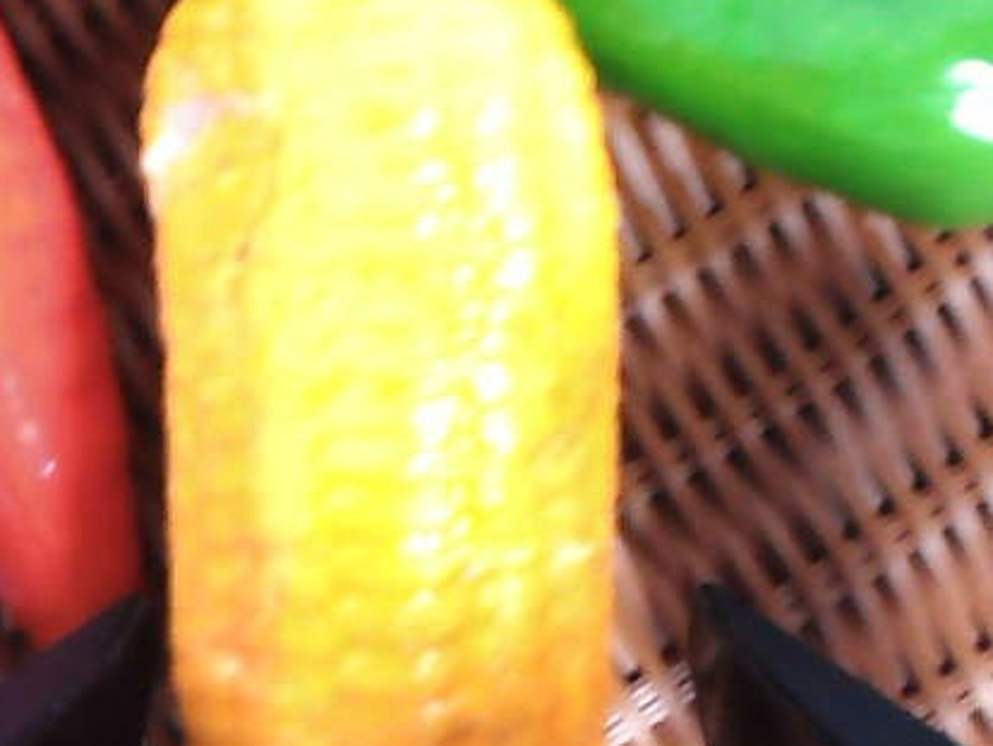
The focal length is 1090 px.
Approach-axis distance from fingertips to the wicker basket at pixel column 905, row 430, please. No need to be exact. I'd say 1 in.
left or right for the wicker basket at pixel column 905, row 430 Right!
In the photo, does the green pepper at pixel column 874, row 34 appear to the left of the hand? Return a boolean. false
